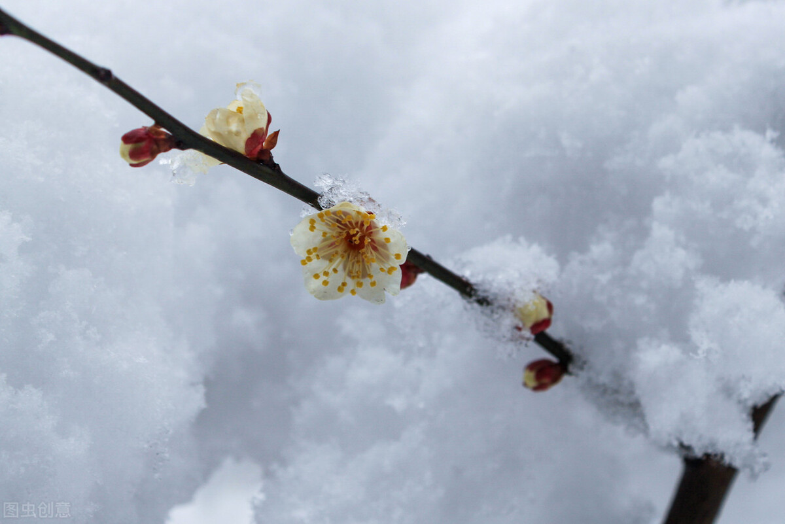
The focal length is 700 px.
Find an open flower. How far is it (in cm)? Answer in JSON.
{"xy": [349, 253], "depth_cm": 16.2}
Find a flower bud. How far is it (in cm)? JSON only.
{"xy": [144, 145], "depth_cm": 13.4}
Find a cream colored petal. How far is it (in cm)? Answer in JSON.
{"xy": [252, 112], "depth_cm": 13.9}
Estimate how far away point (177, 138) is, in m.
0.136
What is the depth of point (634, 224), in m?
0.212
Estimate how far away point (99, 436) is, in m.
0.171
